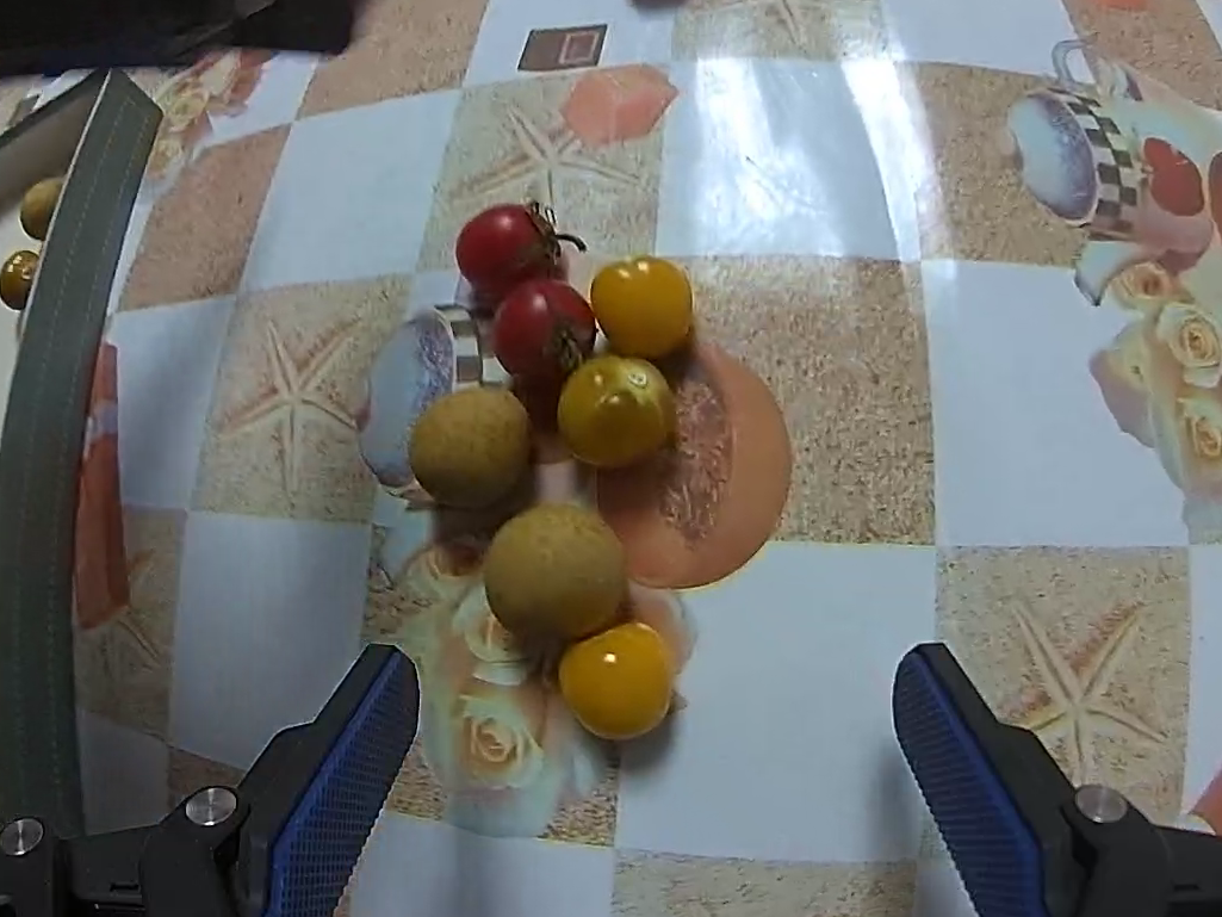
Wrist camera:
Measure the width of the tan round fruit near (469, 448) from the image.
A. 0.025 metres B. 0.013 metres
A
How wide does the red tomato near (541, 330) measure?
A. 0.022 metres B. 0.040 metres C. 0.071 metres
A
